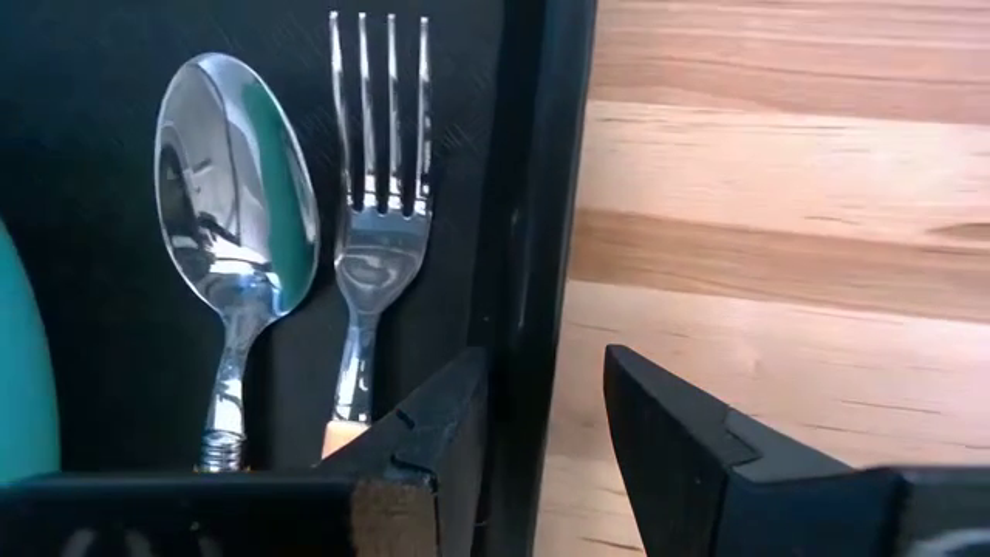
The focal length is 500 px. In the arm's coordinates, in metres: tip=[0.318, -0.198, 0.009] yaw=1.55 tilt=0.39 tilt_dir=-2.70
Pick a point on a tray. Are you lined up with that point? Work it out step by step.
Tray: pixel (95, 53)
Going straight down, the gripper lands at: (553, 364)
Gap right in the image ≈ -0.127 m
Gap up in the image ≈ 0.080 m
Image right, in the arm's axes = (cos(yaw), sin(yaw)) = (cos(1.55), sin(1.55)) = (0.021, 1.000)
Image up, in the arm's axes = (-sin(yaw), cos(yaw)) = (-1.000, 0.021)
Move = gap right * image right + gap up * image up = -0.127 * (0.021, 1.000) + 0.080 * (-1.000, 0.021) = (-0.083, -0.125) m
Goal = tip + move = (0.318, -0.198) + (-0.083, -0.125) = (0.235, -0.323) m
Distance to move = sqrt((-0.083)^2 + (-0.125)^2) = 0.150 m
Lined up (within 0.02 m)? 0.150 >= 0.02, so no
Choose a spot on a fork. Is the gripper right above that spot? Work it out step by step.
Fork: pixel (382, 234)
Going straight down, the gripper lands at: (553, 364)
Gap right in the image ≈ -0.043 m
Gap up in the image ≈ 0.029 m
Image right, in the arm's axes = (cos(yaw), sin(yaw)) = (cos(1.55), sin(1.55)) = (0.021, 1.000)
Image up, in the arm's axes = (-sin(yaw), cos(yaw)) = (-1.000, 0.021)
Move = gap right * image right + gap up * image up = -0.043 * (0.021, 1.000) + 0.029 * (-1.000, 0.021) = (-0.030, -0.042) m
Goal = tip + move = (0.318, -0.198) + (-0.030, -0.042) = (0.288, -0.240) m
Distance to move = sqrt((-0.030)^2 + (-0.042)^2) = 0.052 m
Lined up (within 0.02 m)? 0.052 >= 0.02, so no
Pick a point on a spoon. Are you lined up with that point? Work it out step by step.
Spoon: pixel (238, 218)
Going straight down, the gripper lands at: (553, 364)
Gap right in the image ≈ -0.073 m
Gap up in the image ≈ 0.032 m
Image right, in the arm's axes = (cos(yaw), sin(yaw)) = (cos(1.55), sin(1.55)) = (0.021, 1.000)
Image up, in the arm's axes = (-sin(yaw), cos(yaw)) = (-1.000, 0.021)
Move = gap right * image right + gap up * image up = -0.073 * (0.021, 1.000) + 0.032 * (-1.000, 0.021) = (-0.034, -0.072) m
Goal = tip + move = (0.318, -0.198) + (-0.034, -0.072) = (0.284, -0.270) m
Distance to move = sqrt((-0.034)^2 + (-0.072)^2) = 0.080 m
Lined up (within 0.02 m)? 0.080 >= 0.02, so no
